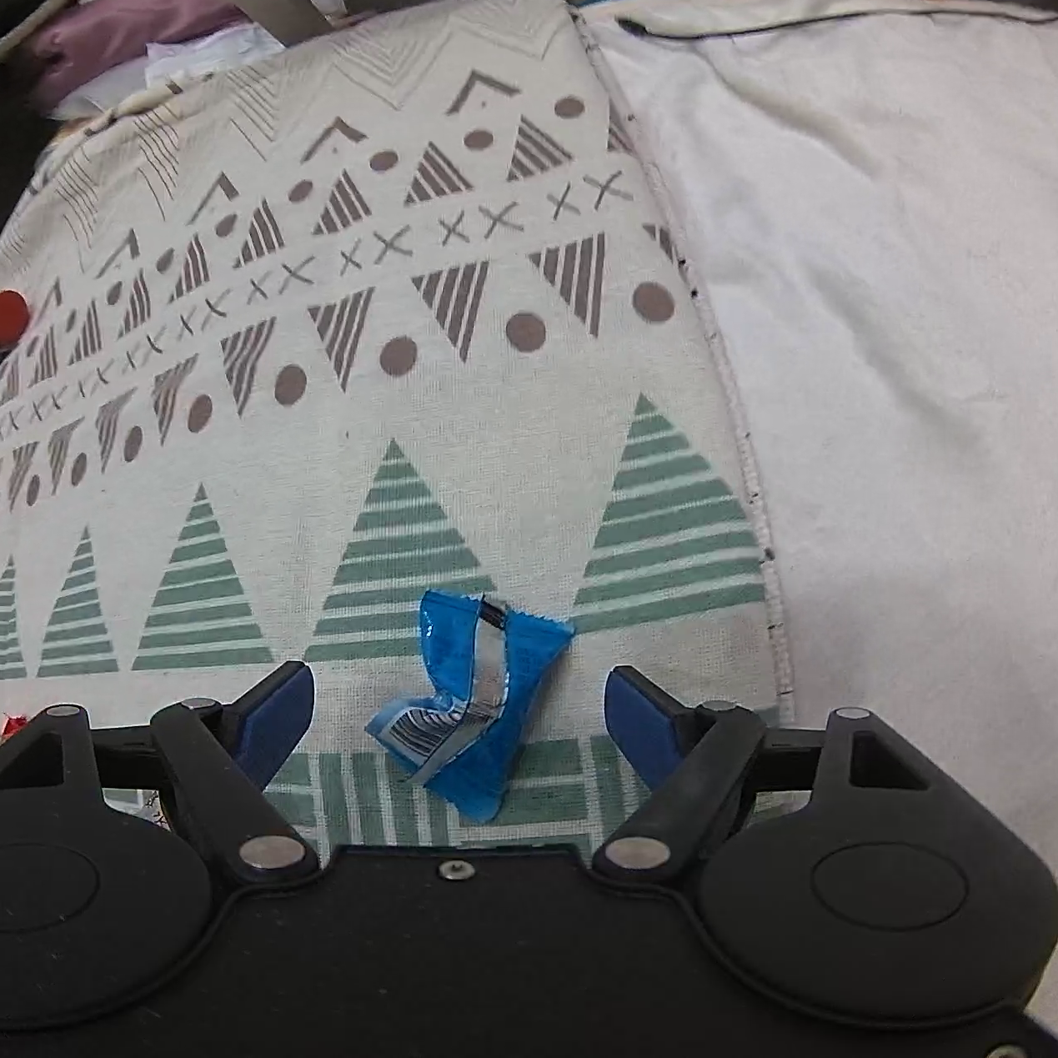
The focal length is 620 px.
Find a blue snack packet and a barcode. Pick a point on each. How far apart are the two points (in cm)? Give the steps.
Blue snack packet: at (487, 653), depth ~ 17.6 cm
Barcode: at (422, 729), depth ~ 15.9 cm
Difference in the image plane ~ 2.5 cm
Depth difference = 17.6 - 15.9 = 1.7 cm
Straight-line distance = sqrt(difference in the image plane**2 + depth difference**2) = sqrt(2.5**2 + 1.7**2) = 3.0 cm
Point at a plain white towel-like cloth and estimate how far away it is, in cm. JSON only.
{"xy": [885, 190], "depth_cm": 19.5}
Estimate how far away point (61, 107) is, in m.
0.460
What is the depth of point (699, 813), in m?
0.063
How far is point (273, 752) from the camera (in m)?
0.111
